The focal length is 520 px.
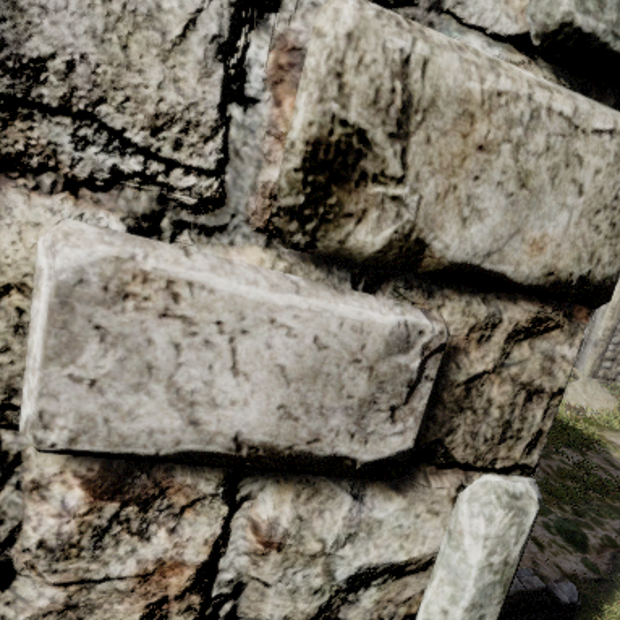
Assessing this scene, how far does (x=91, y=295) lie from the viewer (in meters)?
1.19

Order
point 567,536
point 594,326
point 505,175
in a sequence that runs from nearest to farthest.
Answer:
point 505,175, point 567,536, point 594,326

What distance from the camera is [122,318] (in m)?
1.22

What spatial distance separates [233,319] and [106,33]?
2.15 feet

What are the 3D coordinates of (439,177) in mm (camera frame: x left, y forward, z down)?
(-336, 1316, -337)

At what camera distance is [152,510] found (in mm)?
1436

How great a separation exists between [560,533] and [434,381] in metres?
5.36

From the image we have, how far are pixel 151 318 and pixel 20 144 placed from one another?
0.44m

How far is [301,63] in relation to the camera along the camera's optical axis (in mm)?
1234

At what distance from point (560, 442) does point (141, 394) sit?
330 inches

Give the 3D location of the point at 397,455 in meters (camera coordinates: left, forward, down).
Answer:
(-0.26, 1.50, 0.44)

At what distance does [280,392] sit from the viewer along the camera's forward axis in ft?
4.47

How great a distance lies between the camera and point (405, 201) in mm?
1308

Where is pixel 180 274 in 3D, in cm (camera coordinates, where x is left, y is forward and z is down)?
(29, 123, -8)

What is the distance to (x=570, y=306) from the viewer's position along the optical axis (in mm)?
1598

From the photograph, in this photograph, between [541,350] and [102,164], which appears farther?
[541,350]

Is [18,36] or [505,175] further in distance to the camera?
[505,175]

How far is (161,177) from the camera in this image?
48.3 inches

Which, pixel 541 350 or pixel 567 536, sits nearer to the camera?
pixel 541 350

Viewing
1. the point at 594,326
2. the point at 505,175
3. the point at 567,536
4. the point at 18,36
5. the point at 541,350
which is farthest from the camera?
the point at 594,326

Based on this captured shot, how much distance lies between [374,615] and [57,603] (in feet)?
3.26

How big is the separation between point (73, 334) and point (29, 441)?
0.30 metres

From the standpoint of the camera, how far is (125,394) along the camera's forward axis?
1.27 meters
